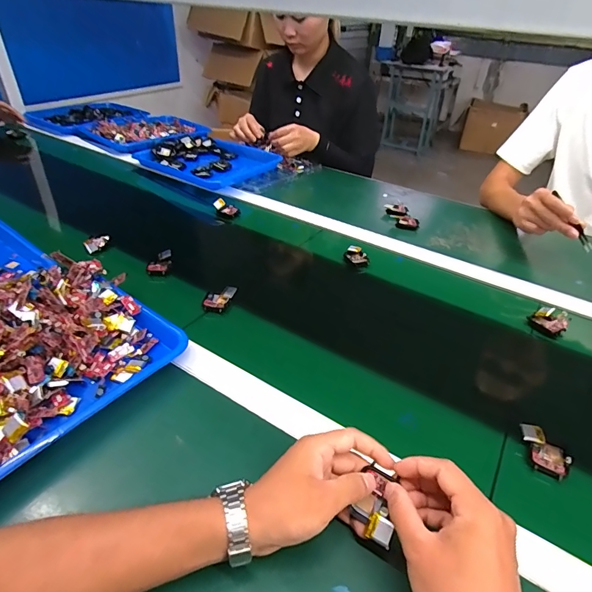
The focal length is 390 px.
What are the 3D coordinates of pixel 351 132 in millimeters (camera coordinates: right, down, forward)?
(152, -446, 1078)

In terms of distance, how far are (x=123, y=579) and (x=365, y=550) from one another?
0.19 meters

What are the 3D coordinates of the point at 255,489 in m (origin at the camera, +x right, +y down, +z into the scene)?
(-0.032, 0.152, 0.311)

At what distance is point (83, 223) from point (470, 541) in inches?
60.85

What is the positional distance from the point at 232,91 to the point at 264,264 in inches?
51.91

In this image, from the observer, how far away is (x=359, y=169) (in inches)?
43.69

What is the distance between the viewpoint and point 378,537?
0.32 metres

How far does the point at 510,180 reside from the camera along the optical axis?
3.054 ft

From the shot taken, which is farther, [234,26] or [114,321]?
[234,26]

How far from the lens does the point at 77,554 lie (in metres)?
0.27

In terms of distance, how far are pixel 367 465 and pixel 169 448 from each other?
0.654 ft

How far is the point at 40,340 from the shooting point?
0.43 meters

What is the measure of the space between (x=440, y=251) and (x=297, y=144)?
46.0cm

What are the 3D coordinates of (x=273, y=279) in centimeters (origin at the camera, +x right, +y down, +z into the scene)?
(-8.0, -5.9, 138.2)

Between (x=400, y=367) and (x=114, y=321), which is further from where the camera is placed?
(x=400, y=367)

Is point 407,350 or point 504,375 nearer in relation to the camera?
point 407,350

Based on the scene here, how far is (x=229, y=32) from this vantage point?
1.85 m

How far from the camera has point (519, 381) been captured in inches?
39.76

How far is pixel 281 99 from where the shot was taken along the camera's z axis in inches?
44.74

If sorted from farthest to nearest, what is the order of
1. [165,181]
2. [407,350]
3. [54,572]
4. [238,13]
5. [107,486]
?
[238,13]
[165,181]
[407,350]
[107,486]
[54,572]

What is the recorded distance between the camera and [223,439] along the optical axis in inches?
15.93

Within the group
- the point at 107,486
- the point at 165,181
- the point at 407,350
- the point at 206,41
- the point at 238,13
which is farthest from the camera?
the point at 206,41

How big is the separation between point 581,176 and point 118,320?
934 mm
